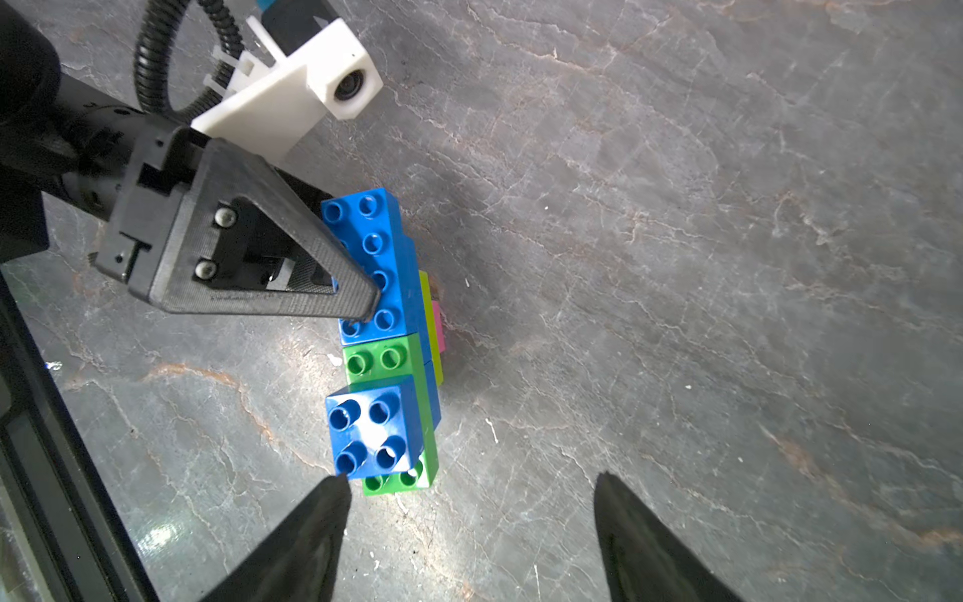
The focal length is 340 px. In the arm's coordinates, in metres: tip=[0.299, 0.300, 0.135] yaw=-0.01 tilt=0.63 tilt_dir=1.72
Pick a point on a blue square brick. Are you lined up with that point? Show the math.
Blue square brick: pixel (372, 410)
Spot straight below the gripper: (496, 416)
Error right in the picture ≈ -0.043 m
Error up in the picture ≈ 0.016 m
Picture right, in the arm's axes = (cos(yaw), sin(yaw)) = (cos(-0.01), sin(-0.01)) = (1.000, -0.010)
Picture up, in the arm's axes = (-sin(yaw), cos(yaw)) = (0.010, 1.000)
Move = error right × picture right + error up × picture up = -0.043 × (1.000, -0.010) + 0.016 × (0.010, 1.000) = (-0.043, 0.016) m
New position = tip + move = (0.299, 0.300) + (-0.043, 0.016) = (0.256, 0.316) m
Length of the move = √((-0.043)² + 0.016²) = 0.046 m
Lined up (within 0.02 m)? 0.046 ≥ 0.02, so no
